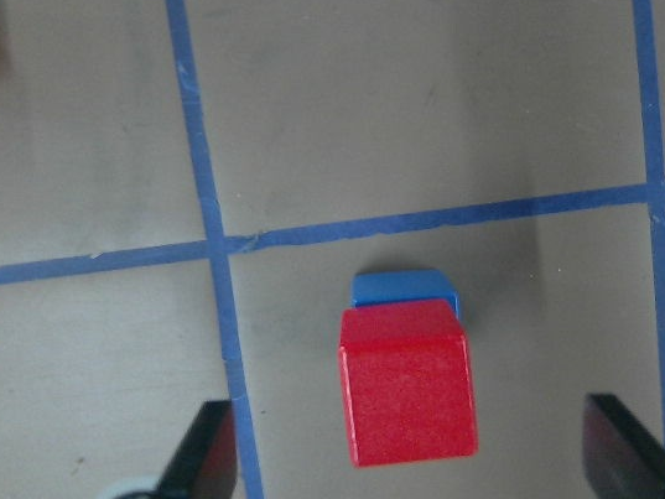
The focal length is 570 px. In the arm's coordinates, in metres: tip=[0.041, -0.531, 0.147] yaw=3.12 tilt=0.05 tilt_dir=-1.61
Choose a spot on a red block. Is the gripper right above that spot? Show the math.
Red block: at (403, 351)
Spot straight below the gripper: (396, 353)
Error right in the picture ~ 0.002 m
Error up in the picture ~ 0.000 m
Picture right, in the arm's axes = (cos(yaw), sin(yaw)) = (cos(3.12), sin(3.12)) = (-1.000, 0.022)
Picture up, in the arm's axes = (-sin(yaw), cos(yaw)) = (-0.022, -1.000)
Move = error right * picture right + error up * picture up = 0.002 * (-1.000, 0.022) + 0.000 * (-0.022, -1.000) = (-0.002, 0.000) m
New position = tip + move = (0.041, -0.531) + (-0.002, 0.000) = (0.039, -0.531) m
Length of the move = sqrt((-0.002)**2 + 0.000**2) = 0.002 m
Lined up (within 0.02 m)? 0.002 < 0.02, so yes
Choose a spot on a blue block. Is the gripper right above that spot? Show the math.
Blue block: at (378, 287)
Spot straight below the gripper: (396, 353)
Error right in the picture ~ -0.005 m
Error up in the picture ~ 0.011 m
Picture right, in the arm's axes = (cos(yaw), sin(yaw)) = (cos(3.12), sin(3.12)) = (-1.000, 0.022)
Picture up, in the arm's axes = (-sin(yaw), cos(yaw)) = (-0.022, -1.000)
Move = error right * picture right + error up * picture up = -0.005 * (-1.000, 0.022) + 0.011 * (-0.022, -1.000) = (0.005, -0.011) m
New position = tip + move = (0.041, -0.531) + (0.005, -0.011) = (0.046, -0.542) m
Length of the move = sqrt(0.005**2 + (-0.011)**2) = 0.012 m
Lined up (within 0.02 m)? 0.012 < 0.02, so yes
